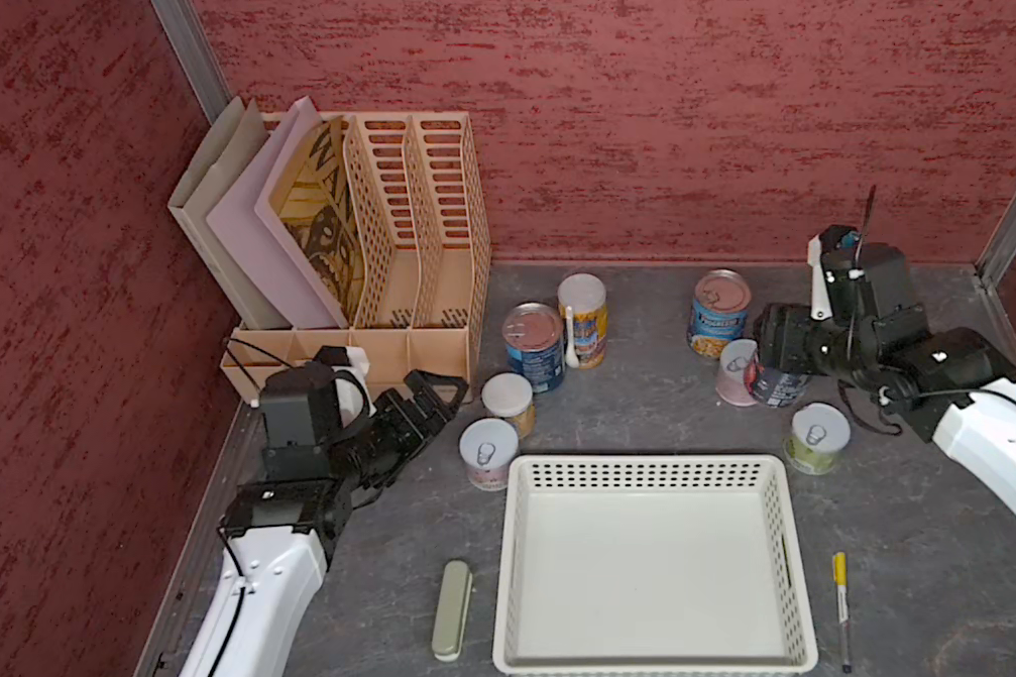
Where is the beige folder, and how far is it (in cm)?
(238, 135), 95.7 cm
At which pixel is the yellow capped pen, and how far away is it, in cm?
(841, 560), 89.9 cm
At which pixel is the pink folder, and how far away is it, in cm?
(250, 221), 88.1 cm
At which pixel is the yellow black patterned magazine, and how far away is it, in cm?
(319, 198), 101.9 cm
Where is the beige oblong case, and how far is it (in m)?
(457, 579), 0.857 m
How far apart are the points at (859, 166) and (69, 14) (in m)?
1.009
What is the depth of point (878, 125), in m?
1.058
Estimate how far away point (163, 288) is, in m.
0.923
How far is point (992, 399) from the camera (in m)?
0.518
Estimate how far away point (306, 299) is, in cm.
99.6
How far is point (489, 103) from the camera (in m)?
1.030
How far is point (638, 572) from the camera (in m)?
0.907
